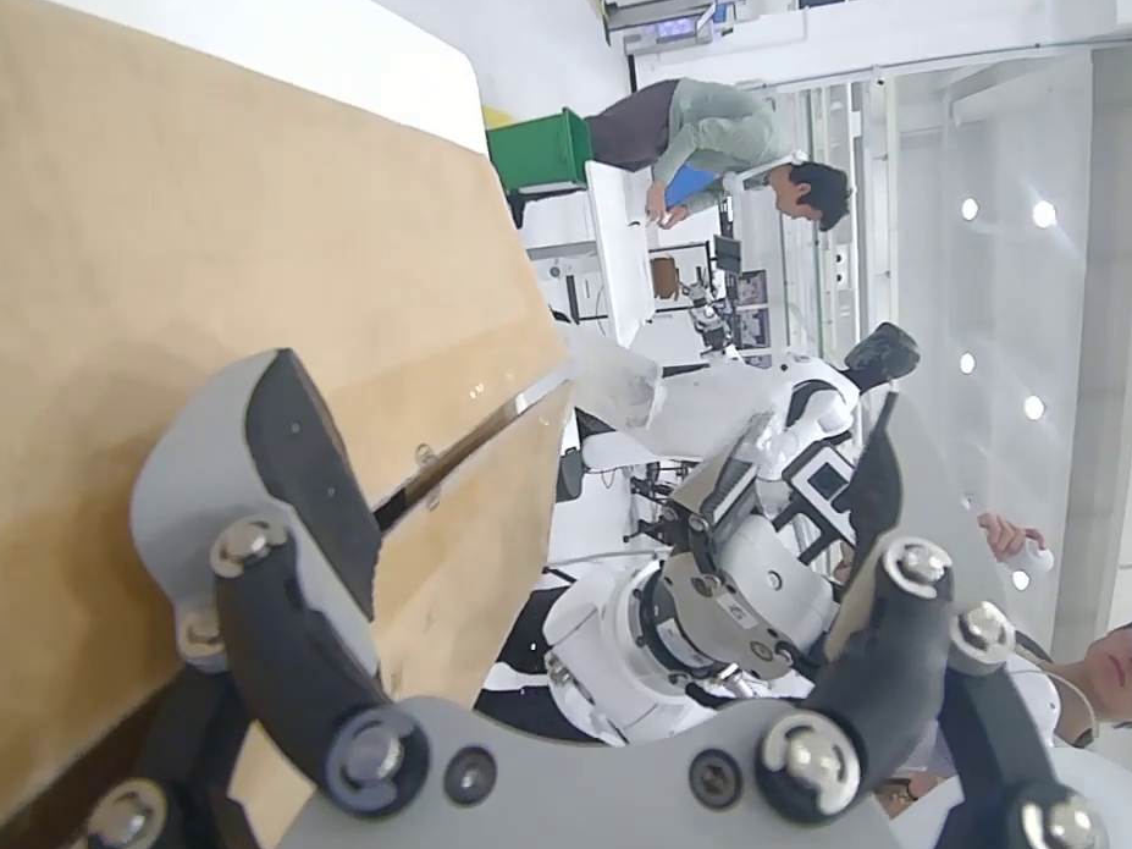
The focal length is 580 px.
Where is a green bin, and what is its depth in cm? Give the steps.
Pixel: (535, 153)
Endpoints: (533, 120), (550, 184)
Apparent span = sqrt((550 - 533)^2 + (184 - 120)^2) = 66 px
True span: about 21.9 cm
Depth = focal length * true span / apparent span = 580 * 21.9 / 66 = 192.5 cm
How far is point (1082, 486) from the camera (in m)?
4.759
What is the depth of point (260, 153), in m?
0.141
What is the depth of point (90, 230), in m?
0.097
